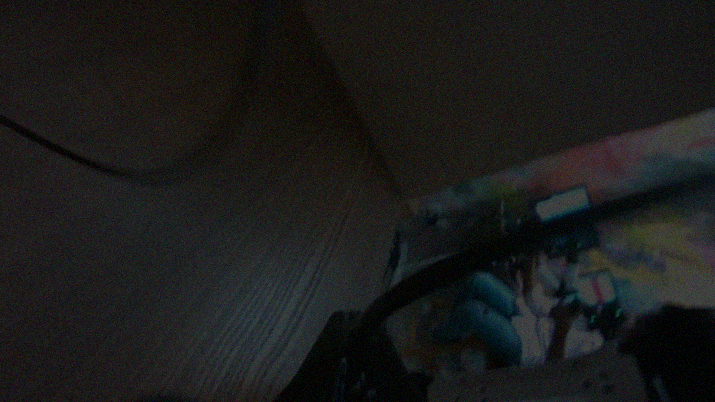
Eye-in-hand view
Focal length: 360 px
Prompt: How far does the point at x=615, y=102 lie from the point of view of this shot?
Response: 62.4 cm

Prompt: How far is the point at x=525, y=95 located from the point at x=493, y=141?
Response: 10.6 cm

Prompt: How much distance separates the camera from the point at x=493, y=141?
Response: 73.0 cm

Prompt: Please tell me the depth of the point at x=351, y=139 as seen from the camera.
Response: 72.1 cm

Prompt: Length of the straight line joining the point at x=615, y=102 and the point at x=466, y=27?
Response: 29.0 cm

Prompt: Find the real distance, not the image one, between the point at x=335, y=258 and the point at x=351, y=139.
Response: 26.1 cm

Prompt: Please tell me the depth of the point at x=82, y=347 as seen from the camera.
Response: 26.3 cm

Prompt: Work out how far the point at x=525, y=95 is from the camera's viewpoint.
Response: 66.4 cm

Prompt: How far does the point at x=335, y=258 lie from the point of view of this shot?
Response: 57.2 cm

